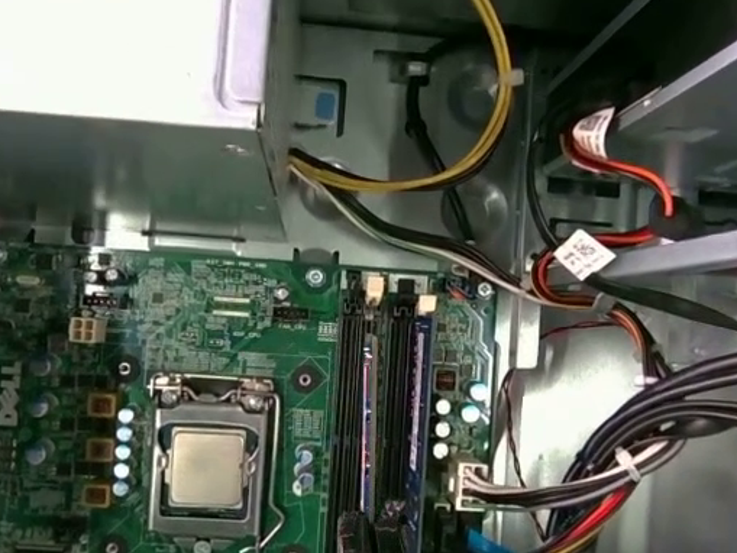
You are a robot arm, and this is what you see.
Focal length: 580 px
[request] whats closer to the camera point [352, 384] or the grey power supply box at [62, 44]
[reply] grey power supply box at [62, 44]
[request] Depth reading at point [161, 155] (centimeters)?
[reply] 12.2
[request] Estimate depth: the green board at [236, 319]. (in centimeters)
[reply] 23.8
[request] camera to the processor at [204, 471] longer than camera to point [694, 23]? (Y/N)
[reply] Y
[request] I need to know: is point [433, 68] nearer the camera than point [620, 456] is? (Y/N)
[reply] N
